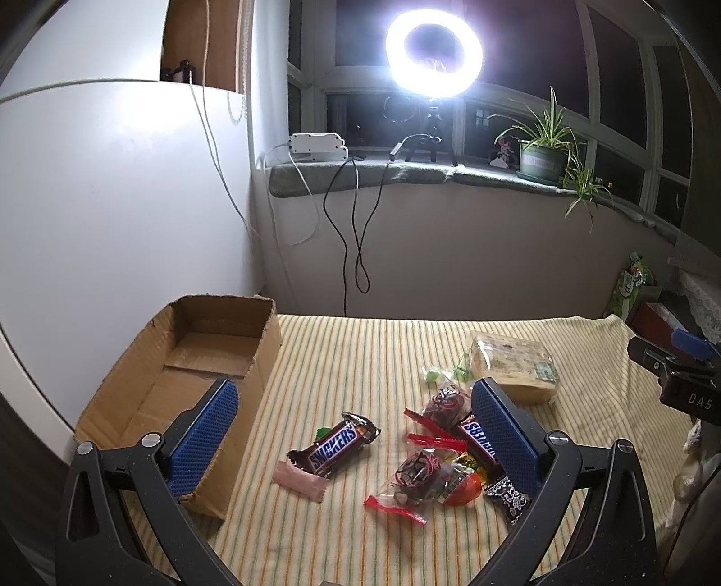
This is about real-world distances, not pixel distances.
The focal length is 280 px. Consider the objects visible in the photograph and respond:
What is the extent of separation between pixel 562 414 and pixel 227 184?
684 millimetres

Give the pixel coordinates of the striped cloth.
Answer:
[360, 352]

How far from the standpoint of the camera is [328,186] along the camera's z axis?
60.3 cm

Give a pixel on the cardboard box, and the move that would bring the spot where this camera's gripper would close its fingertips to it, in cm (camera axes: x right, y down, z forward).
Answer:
[198,355], offset (-21.0, 4.0, 19.3)

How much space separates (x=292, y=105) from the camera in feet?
3.273

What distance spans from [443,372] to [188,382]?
306mm

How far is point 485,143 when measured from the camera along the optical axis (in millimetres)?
1117

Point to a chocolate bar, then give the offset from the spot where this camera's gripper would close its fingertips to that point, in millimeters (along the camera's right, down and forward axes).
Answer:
(335, 450), offset (-17, 96, 85)

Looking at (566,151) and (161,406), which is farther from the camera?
(566,151)

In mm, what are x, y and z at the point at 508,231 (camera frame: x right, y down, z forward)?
(391, -173, 619)

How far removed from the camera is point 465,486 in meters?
0.179

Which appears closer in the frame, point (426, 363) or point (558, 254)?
point (426, 363)

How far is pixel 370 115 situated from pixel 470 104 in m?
0.511

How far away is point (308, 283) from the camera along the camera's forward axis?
743 millimetres

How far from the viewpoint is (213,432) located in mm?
81

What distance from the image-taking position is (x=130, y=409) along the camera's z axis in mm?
225

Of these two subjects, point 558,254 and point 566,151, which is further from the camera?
point 558,254

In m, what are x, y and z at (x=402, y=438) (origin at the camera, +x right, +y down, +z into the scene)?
(0.045, 0.135, 0.243)

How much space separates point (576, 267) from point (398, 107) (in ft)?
3.558

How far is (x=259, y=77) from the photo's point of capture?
1.650 ft

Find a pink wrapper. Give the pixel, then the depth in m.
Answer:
(299,479), 0.195 m
